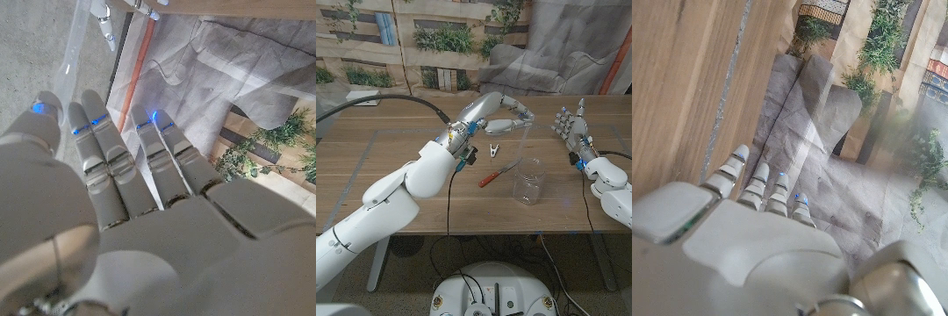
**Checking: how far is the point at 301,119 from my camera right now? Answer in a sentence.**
The point at 301,119 lies at roughly 52.6 centimeters from the camera.

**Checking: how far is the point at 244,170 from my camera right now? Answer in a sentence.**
The point at 244,170 lies at roughly 60.4 centimeters from the camera.

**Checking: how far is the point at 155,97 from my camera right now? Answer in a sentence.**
The point at 155,97 lies at roughly 79.9 centimeters from the camera.

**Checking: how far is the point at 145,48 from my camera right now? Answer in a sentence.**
The point at 145,48 lies at roughly 83.0 centimeters from the camera.

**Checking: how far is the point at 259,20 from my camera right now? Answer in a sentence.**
The point at 259,20 lies at roughly 59.2 centimeters from the camera.

